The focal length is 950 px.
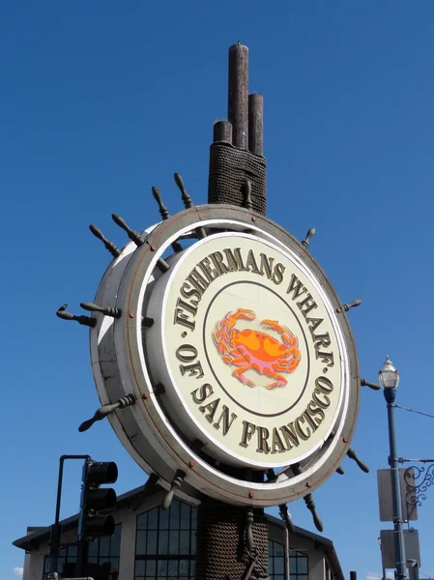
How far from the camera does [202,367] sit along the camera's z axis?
10.1m

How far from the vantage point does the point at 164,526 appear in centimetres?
4084

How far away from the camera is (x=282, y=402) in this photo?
35.4ft

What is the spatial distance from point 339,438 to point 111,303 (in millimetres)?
3234

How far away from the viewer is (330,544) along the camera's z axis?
130ft

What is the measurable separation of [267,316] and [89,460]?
3172mm

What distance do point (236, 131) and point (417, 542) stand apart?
730cm

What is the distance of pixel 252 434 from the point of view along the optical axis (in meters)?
10.3

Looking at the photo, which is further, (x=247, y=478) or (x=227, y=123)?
(x=227, y=123)

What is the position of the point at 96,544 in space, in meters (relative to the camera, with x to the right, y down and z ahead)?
(-5.14, 10.84, 40.44)

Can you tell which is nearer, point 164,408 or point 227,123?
point 164,408

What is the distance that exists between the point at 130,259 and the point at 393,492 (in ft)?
23.1

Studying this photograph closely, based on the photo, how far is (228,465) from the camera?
10.3 m

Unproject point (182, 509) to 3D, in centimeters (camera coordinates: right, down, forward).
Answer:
(-151, 957, 4131)

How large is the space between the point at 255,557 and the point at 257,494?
70 cm

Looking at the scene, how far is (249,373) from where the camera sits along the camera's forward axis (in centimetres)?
1066

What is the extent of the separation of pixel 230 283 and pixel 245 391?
126 centimetres

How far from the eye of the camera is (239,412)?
1031cm

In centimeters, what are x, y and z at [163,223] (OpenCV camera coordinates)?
(-59, -73, 1050)

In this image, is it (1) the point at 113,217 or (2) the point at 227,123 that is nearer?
(1) the point at 113,217

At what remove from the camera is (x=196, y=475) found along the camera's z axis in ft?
31.5
